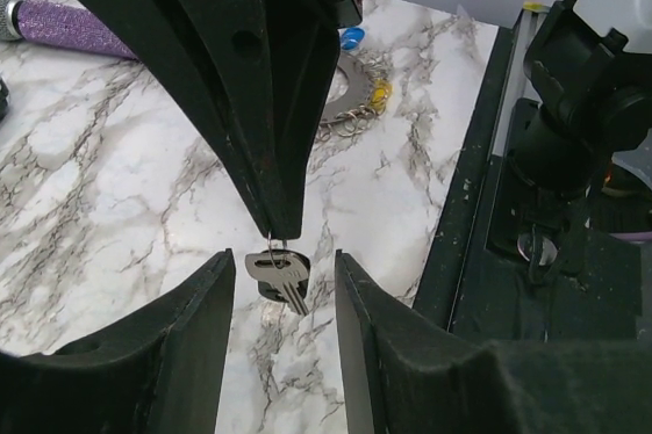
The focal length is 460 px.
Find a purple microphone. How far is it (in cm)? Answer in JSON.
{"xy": [1, 15], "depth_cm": 44.6}
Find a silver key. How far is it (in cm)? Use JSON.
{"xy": [280, 268], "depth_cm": 17.8}
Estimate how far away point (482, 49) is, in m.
0.526
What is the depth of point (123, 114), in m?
0.421
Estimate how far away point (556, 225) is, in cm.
35.8
